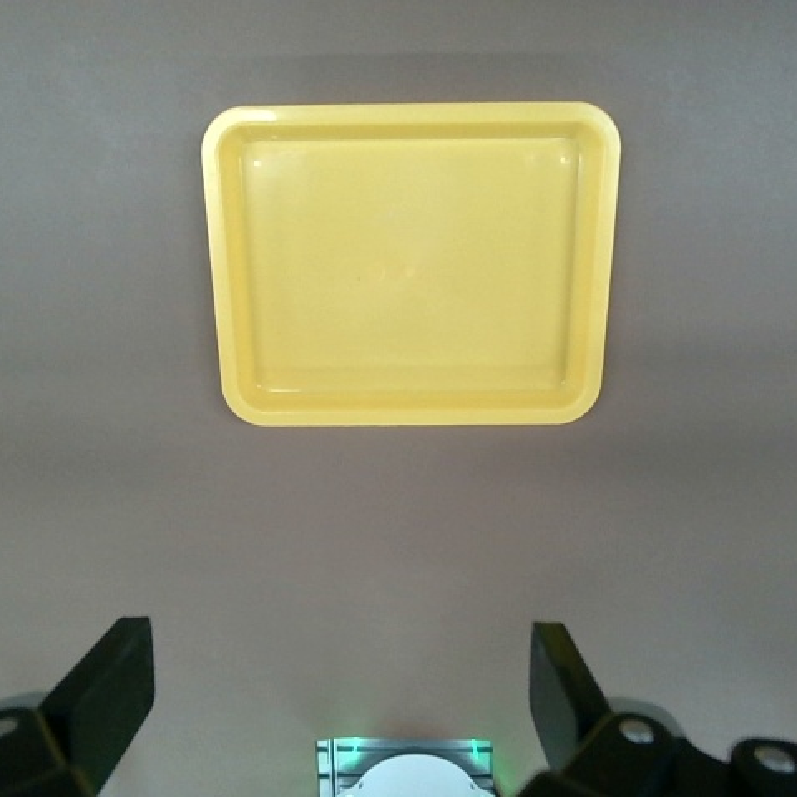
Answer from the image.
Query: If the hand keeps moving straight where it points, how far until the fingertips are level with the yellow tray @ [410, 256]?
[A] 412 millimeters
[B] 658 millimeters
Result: A
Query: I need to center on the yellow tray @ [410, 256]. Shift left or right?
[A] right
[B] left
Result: A
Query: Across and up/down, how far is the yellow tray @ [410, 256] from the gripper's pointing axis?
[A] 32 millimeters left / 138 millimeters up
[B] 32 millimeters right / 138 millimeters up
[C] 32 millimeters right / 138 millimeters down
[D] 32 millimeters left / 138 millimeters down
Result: B
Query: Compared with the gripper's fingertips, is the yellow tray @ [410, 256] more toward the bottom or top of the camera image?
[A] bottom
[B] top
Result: B
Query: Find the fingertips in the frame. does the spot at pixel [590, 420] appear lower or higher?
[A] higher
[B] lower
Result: A
